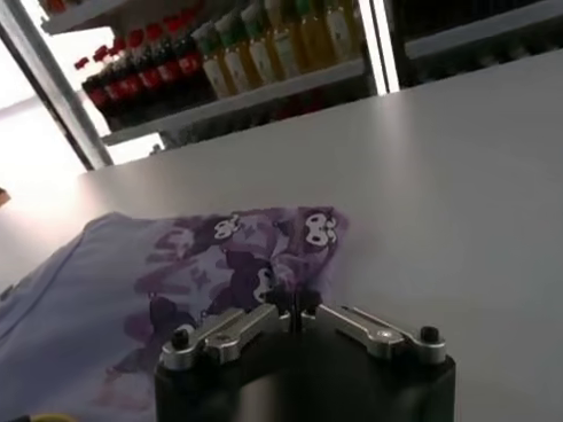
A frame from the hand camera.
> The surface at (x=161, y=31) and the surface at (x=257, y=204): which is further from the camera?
The surface at (x=161, y=31)
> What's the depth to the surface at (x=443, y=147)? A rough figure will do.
Around 33 centimetres
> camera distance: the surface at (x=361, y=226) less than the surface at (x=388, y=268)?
No
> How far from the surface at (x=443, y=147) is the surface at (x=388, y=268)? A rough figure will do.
Around 15 centimetres
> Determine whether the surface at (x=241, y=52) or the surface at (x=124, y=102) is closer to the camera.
The surface at (x=241, y=52)
